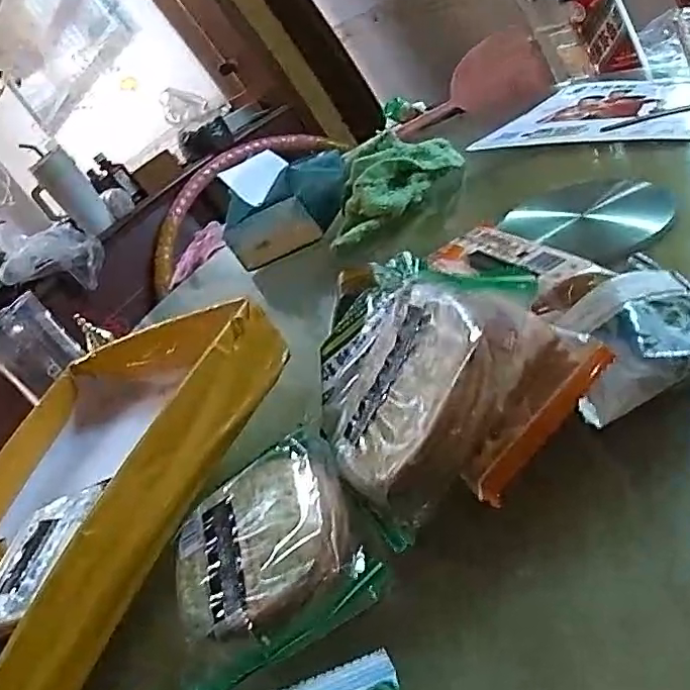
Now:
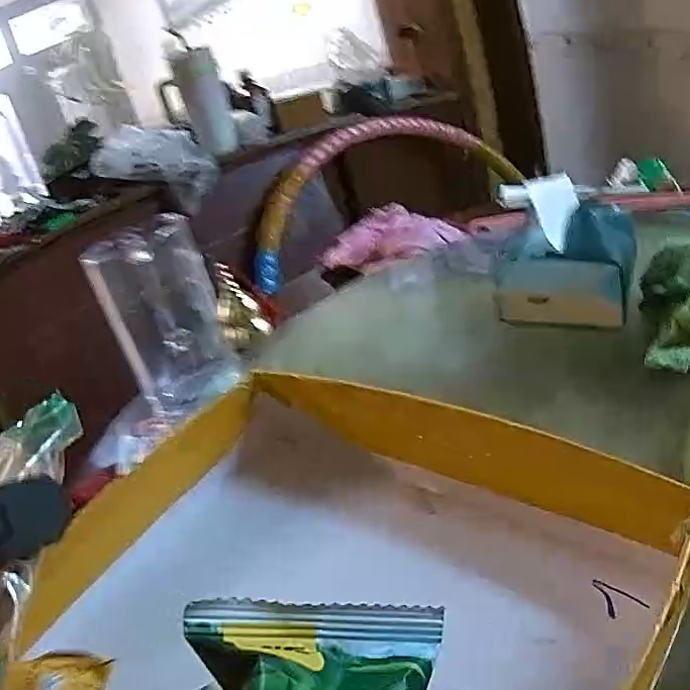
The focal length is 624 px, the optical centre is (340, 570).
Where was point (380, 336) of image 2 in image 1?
hidden
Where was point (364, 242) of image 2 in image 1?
[187, 260]
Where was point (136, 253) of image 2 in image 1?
[13, 328]
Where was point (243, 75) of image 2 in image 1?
[99, 159]
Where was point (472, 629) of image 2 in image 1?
hidden
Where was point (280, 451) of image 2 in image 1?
[95, 404]
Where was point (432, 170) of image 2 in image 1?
hidden
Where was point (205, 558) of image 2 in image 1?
[57, 476]
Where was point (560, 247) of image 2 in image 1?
[260, 201]
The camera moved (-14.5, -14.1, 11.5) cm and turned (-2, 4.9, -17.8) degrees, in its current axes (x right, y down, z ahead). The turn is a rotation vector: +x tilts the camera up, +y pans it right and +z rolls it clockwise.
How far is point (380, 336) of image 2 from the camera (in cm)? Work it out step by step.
In image 1: hidden, so can't triangulate
Depth by eye ~ 41.9 cm
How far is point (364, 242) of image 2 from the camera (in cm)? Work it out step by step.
In image 1: (187, 260)
Lens distortion: too large to triangulate
Depth by eye ~ 58.0 cm
